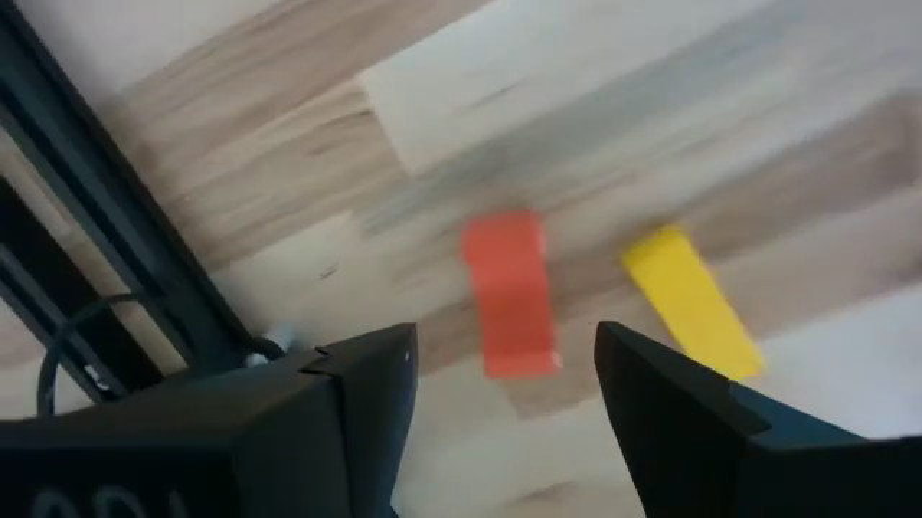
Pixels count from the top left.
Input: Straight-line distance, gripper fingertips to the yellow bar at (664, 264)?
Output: 0.105 meters.
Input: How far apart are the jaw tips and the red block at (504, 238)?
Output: 0.083 meters.
